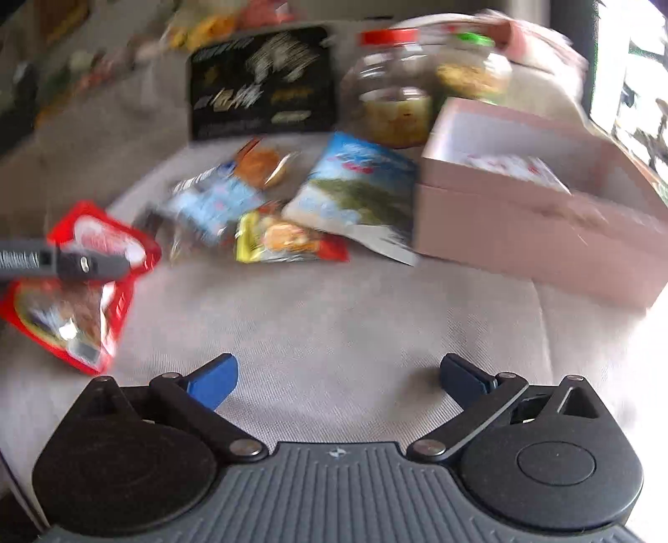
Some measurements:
| the surface at (279, 209)/the surface at (483, 198) closer to camera | The surface at (483, 198) |
| direct distance the surface at (566, 249)–the surface at (279, 209) | 199 mm |
| camera-nearest of the surface at (340, 290) and the surface at (204, 157) | The surface at (340, 290) |
| less depth (the surface at (113, 115) vs the surface at (566, 249)) | The surface at (566, 249) |
